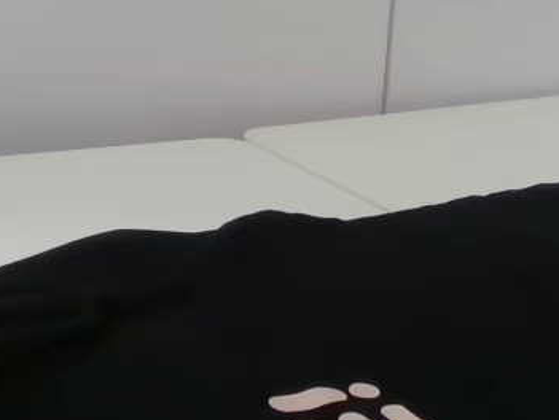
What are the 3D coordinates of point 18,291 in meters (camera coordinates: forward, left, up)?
(0.480, 0.126, -0.040)

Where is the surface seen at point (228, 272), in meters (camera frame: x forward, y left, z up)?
(0.526, 0.028, -0.034)

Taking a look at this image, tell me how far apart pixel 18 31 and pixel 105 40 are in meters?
0.070

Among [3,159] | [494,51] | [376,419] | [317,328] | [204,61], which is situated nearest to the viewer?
[376,419]

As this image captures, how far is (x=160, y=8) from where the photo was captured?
0.819 meters

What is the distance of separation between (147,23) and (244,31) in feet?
0.299

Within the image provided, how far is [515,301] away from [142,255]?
0.206m

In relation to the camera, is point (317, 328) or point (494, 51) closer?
point (317, 328)

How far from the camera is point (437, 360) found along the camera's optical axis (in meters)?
0.450

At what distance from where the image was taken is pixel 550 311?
20.11 inches

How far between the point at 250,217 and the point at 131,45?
27.3cm

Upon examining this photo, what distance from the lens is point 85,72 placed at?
0.807 metres

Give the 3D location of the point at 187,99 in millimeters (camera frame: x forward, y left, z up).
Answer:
(857, 82, 98)

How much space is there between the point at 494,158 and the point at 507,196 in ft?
0.372

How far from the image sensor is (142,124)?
84.5 cm

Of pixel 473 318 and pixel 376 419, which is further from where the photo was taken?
pixel 473 318

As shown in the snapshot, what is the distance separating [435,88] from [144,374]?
0.639 meters

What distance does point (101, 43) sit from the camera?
31.70 inches

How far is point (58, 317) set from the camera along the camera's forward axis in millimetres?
460

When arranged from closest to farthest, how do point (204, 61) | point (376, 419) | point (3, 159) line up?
point (376, 419), point (3, 159), point (204, 61)

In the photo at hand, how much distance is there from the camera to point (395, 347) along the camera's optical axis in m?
0.458

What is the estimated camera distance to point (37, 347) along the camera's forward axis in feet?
1.417

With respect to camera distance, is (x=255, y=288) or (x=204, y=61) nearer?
(x=255, y=288)
